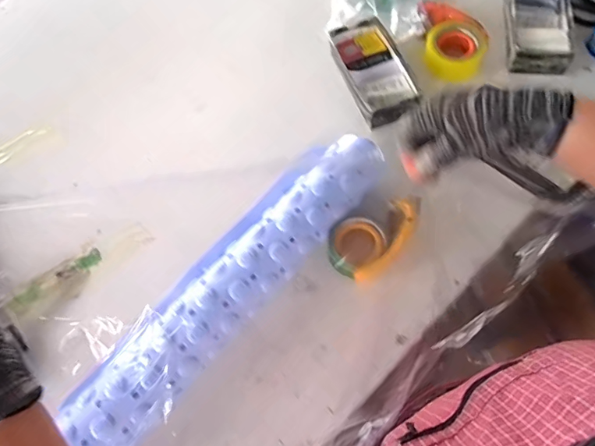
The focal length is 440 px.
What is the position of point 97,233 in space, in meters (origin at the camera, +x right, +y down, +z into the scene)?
(-0.343, 0.018, 0.777)

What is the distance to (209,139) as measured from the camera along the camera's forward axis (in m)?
0.86

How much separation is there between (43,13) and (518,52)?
107.1 cm

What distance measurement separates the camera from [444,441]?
32.6 cm

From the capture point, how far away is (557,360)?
0.33 metres

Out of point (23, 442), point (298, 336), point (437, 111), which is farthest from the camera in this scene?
point (298, 336)

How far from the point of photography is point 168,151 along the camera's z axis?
33.40 inches

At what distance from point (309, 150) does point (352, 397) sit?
42.9 cm

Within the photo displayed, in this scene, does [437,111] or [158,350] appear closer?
[437,111]

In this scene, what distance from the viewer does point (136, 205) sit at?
0.80 metres

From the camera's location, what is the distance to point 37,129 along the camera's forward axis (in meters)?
0.88

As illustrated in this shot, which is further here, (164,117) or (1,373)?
(164,117)

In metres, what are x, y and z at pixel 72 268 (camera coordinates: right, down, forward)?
(-0.367, 0.074, 0.743)

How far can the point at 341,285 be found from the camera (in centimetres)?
68.4

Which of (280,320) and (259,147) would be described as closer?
(280,320)

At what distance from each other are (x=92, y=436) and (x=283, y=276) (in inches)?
12.05

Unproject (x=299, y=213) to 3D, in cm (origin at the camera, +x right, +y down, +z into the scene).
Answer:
(0.3, -1.5, 65.5)

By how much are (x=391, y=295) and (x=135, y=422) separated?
384 mm

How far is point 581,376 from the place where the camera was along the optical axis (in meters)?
0.30

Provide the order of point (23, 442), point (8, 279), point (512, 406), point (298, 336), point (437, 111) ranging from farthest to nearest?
point (8, 279), point (298, 336), point (437, 111), point (512, 406), point (23, 442)

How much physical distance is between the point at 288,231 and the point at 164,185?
29.9cm

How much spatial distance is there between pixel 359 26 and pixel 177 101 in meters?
0.40

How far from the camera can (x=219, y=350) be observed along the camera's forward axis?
61.4cm
